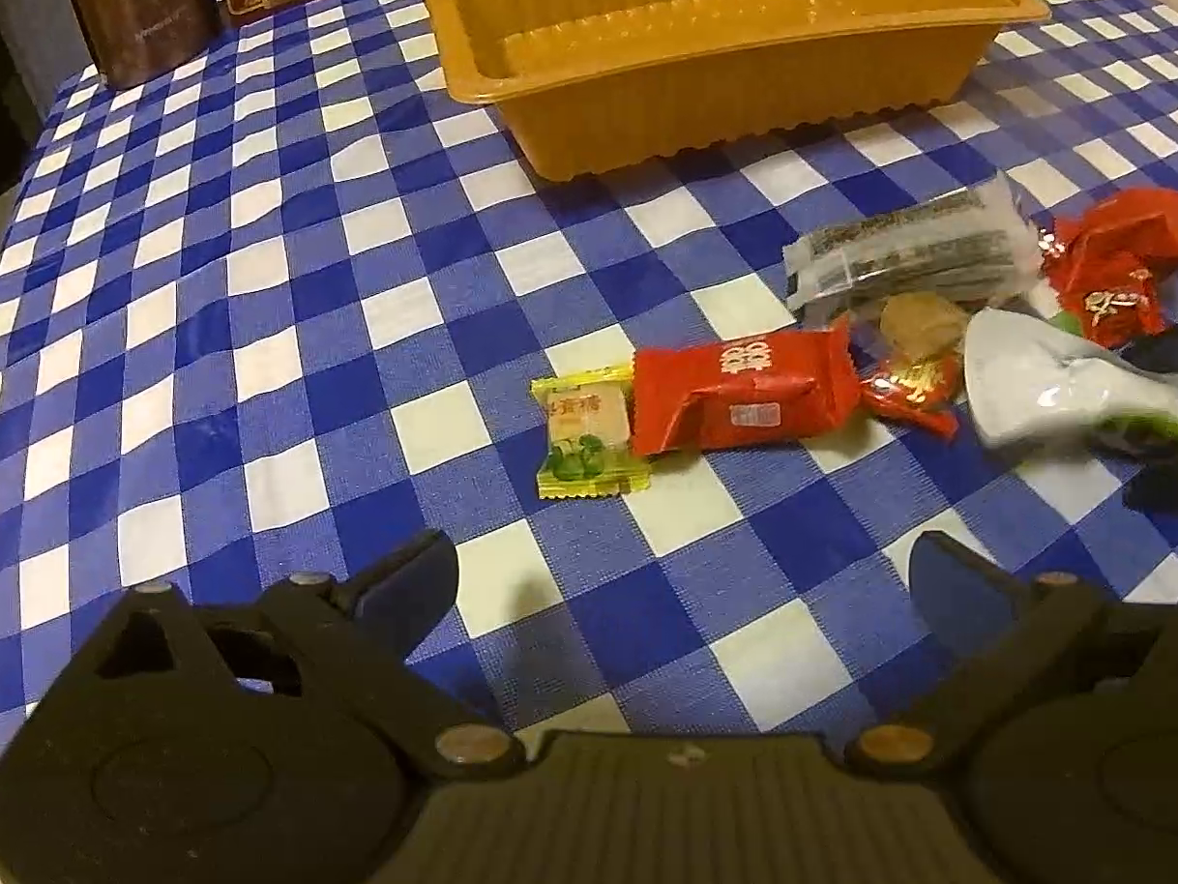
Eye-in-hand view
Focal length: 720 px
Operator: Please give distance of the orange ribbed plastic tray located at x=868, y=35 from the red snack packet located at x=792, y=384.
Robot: 6.7 inches
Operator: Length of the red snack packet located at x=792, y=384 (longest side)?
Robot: 2.5 inches
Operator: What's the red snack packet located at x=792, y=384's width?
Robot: 1.2 inches
